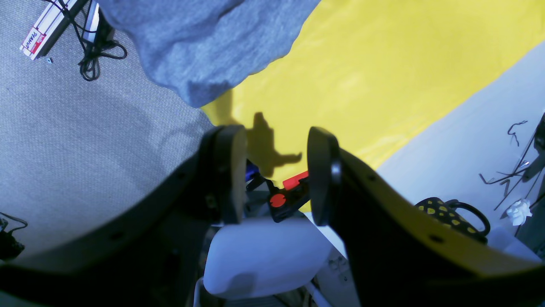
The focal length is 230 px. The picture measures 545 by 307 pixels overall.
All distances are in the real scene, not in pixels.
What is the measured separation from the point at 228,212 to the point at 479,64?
1.285 feet

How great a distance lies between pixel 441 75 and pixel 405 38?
87mm

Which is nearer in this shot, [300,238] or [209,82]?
[209,82]

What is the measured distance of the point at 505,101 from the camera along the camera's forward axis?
0.374 meters

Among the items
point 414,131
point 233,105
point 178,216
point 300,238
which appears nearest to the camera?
point 178,216

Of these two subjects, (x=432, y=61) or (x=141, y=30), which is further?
(x=432, y=61)

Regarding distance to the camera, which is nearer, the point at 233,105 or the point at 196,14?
the point at 196,14

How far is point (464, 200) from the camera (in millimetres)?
543

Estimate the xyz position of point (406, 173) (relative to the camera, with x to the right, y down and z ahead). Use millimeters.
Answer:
(234, 35, 413)

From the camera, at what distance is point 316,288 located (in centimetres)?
79.2

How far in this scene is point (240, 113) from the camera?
0.849ft

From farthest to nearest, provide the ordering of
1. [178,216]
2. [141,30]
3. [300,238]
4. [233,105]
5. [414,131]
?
[300,238]
[414,131]
[233,105]
[141,30]
[178,216]

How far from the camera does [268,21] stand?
0.655ft

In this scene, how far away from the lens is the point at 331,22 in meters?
0.232

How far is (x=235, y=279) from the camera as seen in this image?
673 mm

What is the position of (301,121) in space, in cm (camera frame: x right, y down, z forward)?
(3.3, -3.9, 28.5)

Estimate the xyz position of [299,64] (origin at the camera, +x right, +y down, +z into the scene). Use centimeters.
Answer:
(2.6, -9.4, 24.7)

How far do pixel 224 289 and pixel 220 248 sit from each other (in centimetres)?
19.5

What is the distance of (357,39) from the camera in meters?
0.248

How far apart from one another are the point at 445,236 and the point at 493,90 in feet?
1.417

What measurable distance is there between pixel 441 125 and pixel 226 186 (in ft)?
1.298

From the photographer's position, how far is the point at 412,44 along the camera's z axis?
0.878 feet

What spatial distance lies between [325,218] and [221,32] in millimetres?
175
